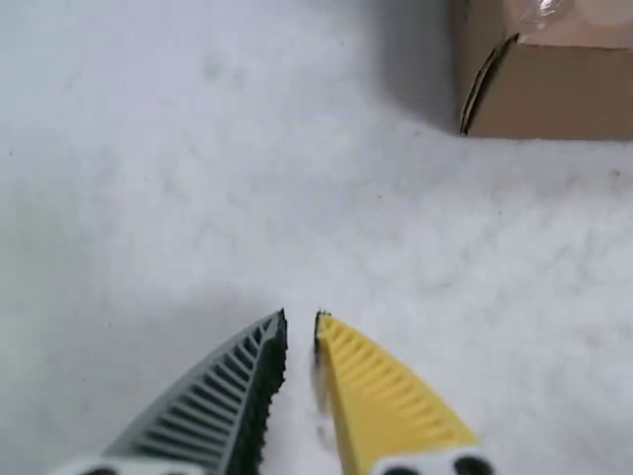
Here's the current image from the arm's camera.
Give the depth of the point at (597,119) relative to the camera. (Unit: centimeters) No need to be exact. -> 16 centimeters
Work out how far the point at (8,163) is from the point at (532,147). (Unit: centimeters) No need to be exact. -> 21 centimeters
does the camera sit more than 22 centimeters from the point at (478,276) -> no
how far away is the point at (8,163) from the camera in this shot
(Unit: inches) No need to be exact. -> 7 inches
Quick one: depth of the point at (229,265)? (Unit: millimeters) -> 163 millimeters
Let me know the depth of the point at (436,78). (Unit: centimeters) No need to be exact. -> 18 centimeters
